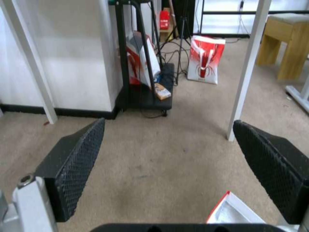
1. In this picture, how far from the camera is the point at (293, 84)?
58.3in or so.
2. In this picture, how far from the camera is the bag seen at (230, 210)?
The camera is 15.1in from the bag seen at (230, 210).
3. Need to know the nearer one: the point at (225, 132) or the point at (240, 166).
That's the point at (240, 166).
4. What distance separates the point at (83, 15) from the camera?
I'd estimate 33.9in.
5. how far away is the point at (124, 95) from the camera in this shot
46.0in or so.
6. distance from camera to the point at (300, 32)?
Somewhere near 55.7in.
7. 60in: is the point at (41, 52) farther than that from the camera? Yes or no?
No.
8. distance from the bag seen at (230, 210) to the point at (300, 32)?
They're about 66.5in apart.
